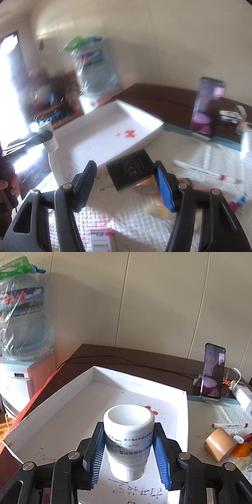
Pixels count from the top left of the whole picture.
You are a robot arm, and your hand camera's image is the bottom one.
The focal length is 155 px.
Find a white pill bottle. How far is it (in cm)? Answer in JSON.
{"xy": [129, 440], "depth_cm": 9.1}
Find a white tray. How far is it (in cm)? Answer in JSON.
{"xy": [49, 427], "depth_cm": 24.9}
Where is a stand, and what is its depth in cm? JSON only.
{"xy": [210, 398], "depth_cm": 40.4}
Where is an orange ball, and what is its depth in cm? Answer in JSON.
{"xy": [240, 450], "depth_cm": 22.2}
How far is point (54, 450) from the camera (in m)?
0.212
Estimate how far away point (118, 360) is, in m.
0.580
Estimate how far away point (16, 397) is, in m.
0.592
